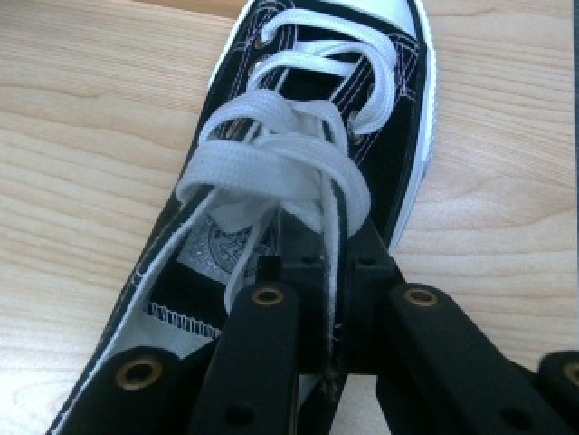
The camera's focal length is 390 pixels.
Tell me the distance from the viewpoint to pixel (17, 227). Close to 16.3 cm.
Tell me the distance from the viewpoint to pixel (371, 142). Close to 14.0 cm.
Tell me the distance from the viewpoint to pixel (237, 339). Close to 6.2 cm.
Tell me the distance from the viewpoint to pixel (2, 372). Close to 14.7 cm.
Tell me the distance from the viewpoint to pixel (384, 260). Close to 8.2 cm.
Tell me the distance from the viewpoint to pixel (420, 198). Close to 17.7 cm.
